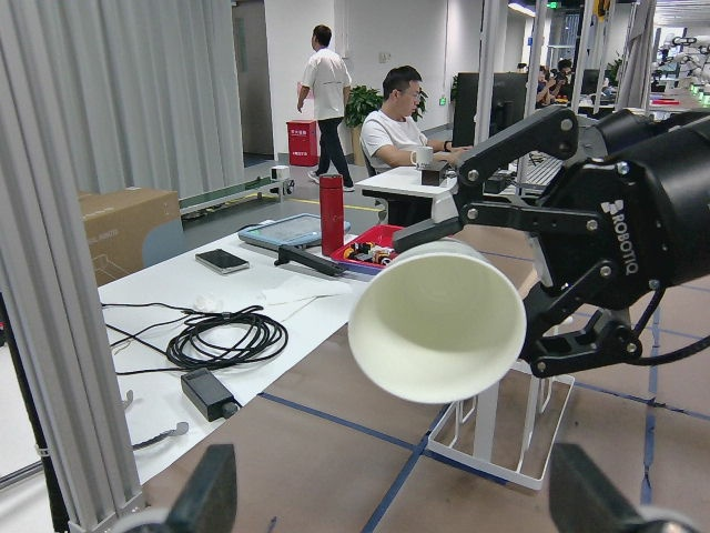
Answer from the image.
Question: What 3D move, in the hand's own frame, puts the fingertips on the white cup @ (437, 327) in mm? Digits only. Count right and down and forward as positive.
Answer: [27, -16, 103]

